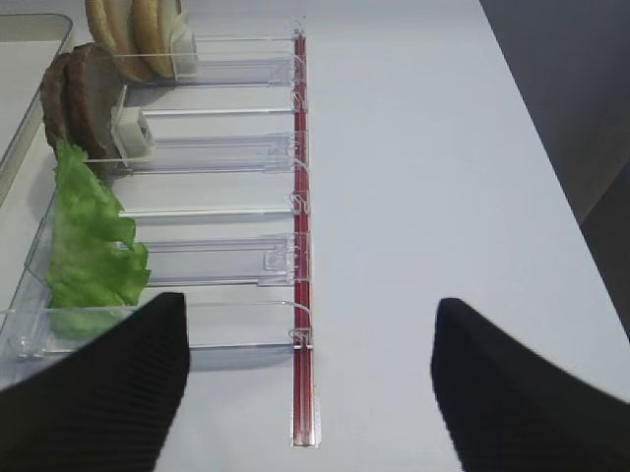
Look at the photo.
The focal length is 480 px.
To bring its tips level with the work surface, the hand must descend 17.3 cm.
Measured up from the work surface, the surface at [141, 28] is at 6.6 cm.
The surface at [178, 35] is 5.3 cm above the work surface.
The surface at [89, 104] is 7.5 cm above the work surface.
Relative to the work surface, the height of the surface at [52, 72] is 9.5 cm.
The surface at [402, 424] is 0.0 cm above the work surface.
